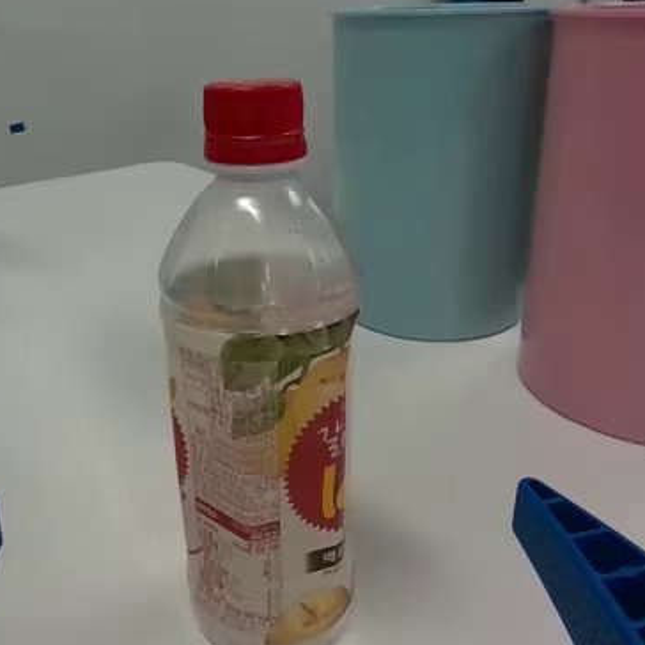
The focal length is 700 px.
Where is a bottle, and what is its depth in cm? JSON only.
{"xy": [259, 310], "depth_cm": 20.5}
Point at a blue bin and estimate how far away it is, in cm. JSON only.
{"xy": [436, 140], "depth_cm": 44.0}
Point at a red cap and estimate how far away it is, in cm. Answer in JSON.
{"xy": [234, 121], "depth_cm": 19.9}
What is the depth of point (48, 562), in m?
0.32
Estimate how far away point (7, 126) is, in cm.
142.7
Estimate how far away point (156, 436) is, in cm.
40.4
